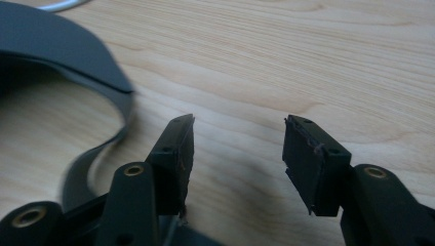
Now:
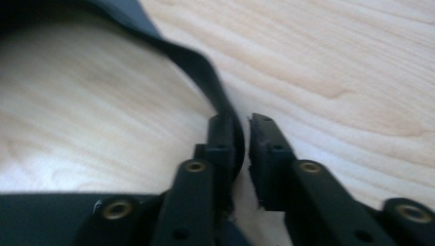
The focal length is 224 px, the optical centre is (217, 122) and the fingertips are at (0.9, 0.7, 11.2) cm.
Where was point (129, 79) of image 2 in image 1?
[100, 123]
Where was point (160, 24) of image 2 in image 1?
[128, 69]
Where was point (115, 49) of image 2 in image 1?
[89, 98]
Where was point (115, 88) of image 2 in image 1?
[88, 134]
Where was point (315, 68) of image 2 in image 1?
[280, 86]
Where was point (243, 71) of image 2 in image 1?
[208, 100]
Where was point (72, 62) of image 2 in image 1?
[50, 115]
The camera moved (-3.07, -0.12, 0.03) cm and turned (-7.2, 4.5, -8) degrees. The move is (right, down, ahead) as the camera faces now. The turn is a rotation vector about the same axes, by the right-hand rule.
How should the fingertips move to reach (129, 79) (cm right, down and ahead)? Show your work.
In image 1: (100, 123)
Lens distortion: small
Without the rotation = (100, 123) rotated by (7.2, -4.5, 8) degrees = (78, 76)
Parallax in x = 78 - 129 = -51 px
Pixels from centre = 78 - 217 = -139 px
Depth = (focal length * move right - pixels from centre * move ahead) / parallax = (224 * (-3.07) - (-139) * 0.03) / (-51) = (-687.68 - (-4.17)) / (-51) = -683.51 / (-51) = 13.4 cm
Right of the camera = (x - centre x) * depth / focal length = (129 - 217) * 13.4 / 224 = -5.3 cm
Down from the camera = (y - centre y) * depth / focal length = (79 - 122) * 13.4 / 224 = -2.6 cm
From the fingertips = (right, down, depth) - fingertips = (-5.3, -2.6, 13.4) - (0.9, 0.7, 11.2) = (-6.2, -3.3, 2.2) cm
If I closed now, would that point be between the fingertips? no
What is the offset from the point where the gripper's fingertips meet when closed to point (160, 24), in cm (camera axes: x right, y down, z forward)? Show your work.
In image 1: (128, 69)
Lens distortion: small
Without the rotation = (128, 69) rotated by (7.2, -4.5, 8) degrees = (114, 21)
Parallax in x = 114 - 160 = -46 px
Pixels from centre = 114 - 217 = -103 px
Depth = (focal length * move right - pixels from centre * move ahead) / parallax = (224 * (-3.07) - (-103) * 0.03) / (-46) = (-687.68 - (-3.09)) / (-46) = -684.59 / (-46) = 14.9 cm
Right of the camera = (x - centre x) * depth / focal length = (160 - 217) * 14.9 / 224 = -3.8 cm
Down from the camera = (y - centre y) * depth / focal length = (24 - 122) * 14.9 / 224 = -6.5 cm
From the fingertips = (right, down, depth) - fingertips = (-3.8, -6.5, 14.9) - (0.9, 0.7, 11.2) = (-4.7, -7.2, 3.7) cm
If I closed now, would that point be between the fingertips? no
